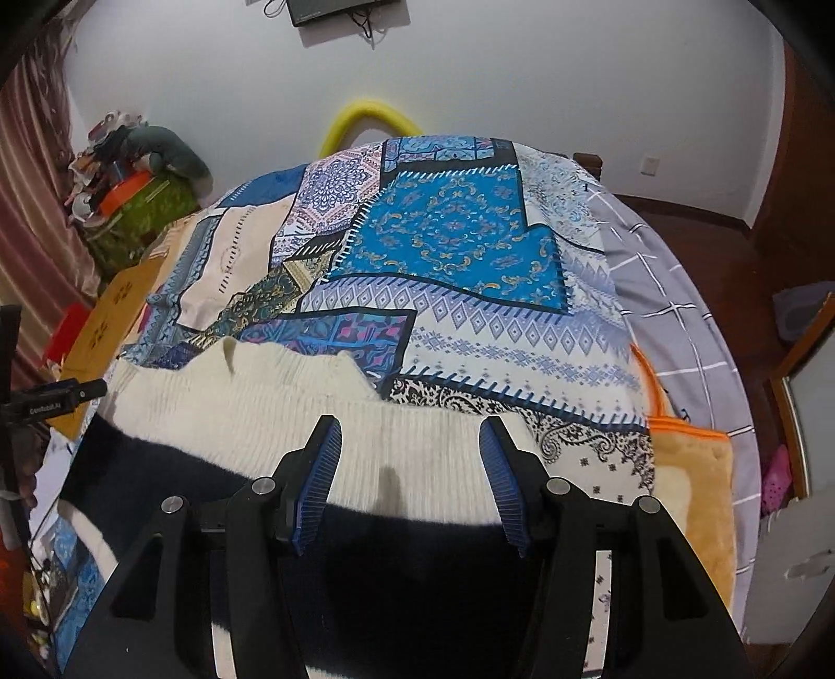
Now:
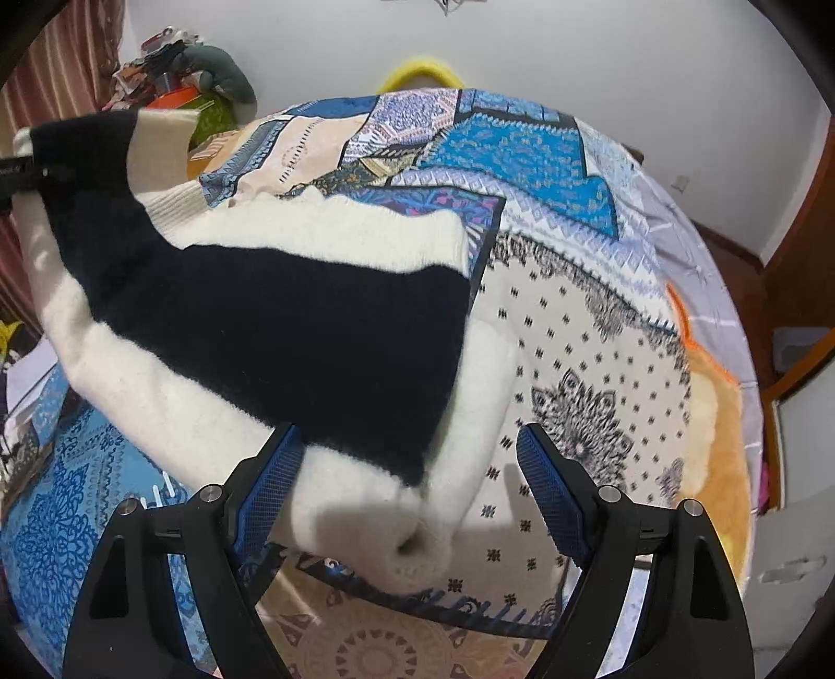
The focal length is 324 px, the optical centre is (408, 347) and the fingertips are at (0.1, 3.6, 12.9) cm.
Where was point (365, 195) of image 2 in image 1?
[276, 330]
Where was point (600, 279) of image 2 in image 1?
[531, 397]
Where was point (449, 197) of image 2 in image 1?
[354, 325]
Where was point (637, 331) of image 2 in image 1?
[581, 448]
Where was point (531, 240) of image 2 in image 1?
[435, 383]
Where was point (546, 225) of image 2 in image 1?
[470, 330]
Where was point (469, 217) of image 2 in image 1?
[371, 356]
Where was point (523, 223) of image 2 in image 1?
[437, 342]
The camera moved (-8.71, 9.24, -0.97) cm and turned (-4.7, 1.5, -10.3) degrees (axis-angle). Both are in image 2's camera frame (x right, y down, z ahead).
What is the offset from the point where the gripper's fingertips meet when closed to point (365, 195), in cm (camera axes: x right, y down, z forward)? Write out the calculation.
Same point in image 1: (276, 330)
Lens distortion: small
Corrected for the turn = (276, 330) rotated by (4.7, -1.5, 10.3) degrees = (272, 278)
Parallax in x = 272 - 365 = -93 px
Pixels from centre = 272 - 408 = -136 px
Depth = (focal length * move right - pixels from centre * move ahead) / parallax = (324 * (-8.71) - (-136) * (-0.97)) / (-93) = (-2822.04 - 131.92) / (-93) = -2953.96 / (-93) = 31.8 cm
Right of the camera ≈ -4.6 cm
Down from the camera ≈ -16.3 cm
Offset = (right, down, depth) - fingertips = (-4.6, -16.3, 31.8) - (0.1, 3.6, 12.9) = (-4.7, -19.9, 18.9) cm
Would the fingertips close on that exact spot? no
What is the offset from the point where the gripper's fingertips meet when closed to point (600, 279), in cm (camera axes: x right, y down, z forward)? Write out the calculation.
Same point in image 1: (531, 397)
Lens distortion: too large to triangulate
Estimated depth ≈ 23.8 cm
Right of the camera ≈ 16.5 cm
Down from the camera ≈ -5.8 cm
Offset = (right, down, depth) - fingertips = (16.5, -5.8, 23.8) - (0.1, 3.6, 12.9) = (16.4, -9.4, 10.9) cm
Would the fingertips close on that exact spot? no
